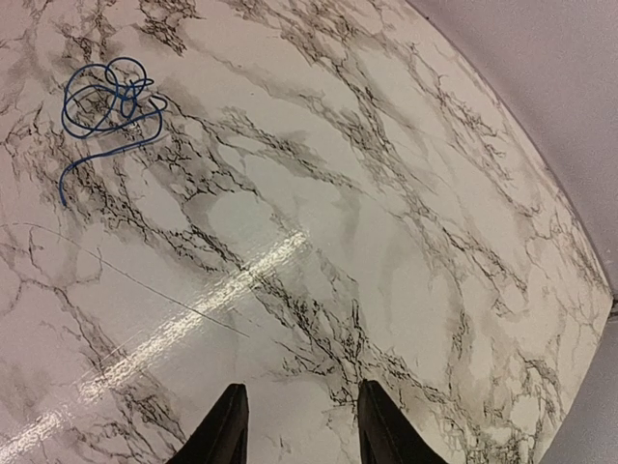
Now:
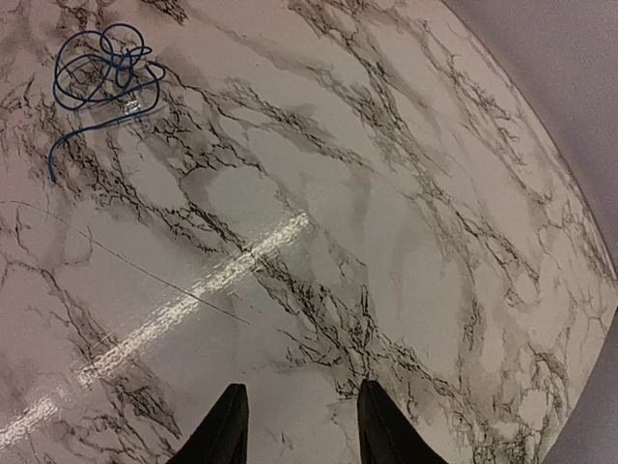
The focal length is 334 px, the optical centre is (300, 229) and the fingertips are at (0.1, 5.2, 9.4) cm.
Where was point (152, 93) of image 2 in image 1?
[155, 122]
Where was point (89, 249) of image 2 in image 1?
[99, 269]
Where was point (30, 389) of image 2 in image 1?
[43, 398]
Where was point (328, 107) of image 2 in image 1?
[319, 133]
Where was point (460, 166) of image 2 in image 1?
[446, 184]
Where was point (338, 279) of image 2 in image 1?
[330, 295]
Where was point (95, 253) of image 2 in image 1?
[104, 272]
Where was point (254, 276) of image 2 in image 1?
[252, 293]
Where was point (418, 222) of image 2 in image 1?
[406, 239]
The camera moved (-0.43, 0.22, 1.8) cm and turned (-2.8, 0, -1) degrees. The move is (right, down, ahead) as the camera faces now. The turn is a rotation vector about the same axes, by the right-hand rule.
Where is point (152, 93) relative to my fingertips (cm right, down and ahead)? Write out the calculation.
Same point in image 1: (155, 122)
Lens distortion: too large to triangulate
Depth ≈ 21.2 cm
Right of the camera ≈ -10.8 cm
Down from the camera ≈ -9.9 cm
Offset = (right, down, depth) - fingertips = (-10.8, -9.9, 21.2) - (0.1, 5.2, 9.4) = (-10.9, -15.1, 11.8) cm
Between the fingers? no
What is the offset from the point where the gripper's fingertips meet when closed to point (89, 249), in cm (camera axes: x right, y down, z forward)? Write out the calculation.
Same point in image 1: (99, 269)
Lens distortion: too large to triangulate
Depth ≈ 17.9 cm
Right of the camera ≈ -13.2 cm
Down from the camera ≈ 1.3 cm
Offset = (right, down, depth) - fingertips = (-13.2, 1.3, 17.9) - (0.1, 5.2, 9.4) = (-13.3, -3.9, 8.5) cm
Between the fingers? no
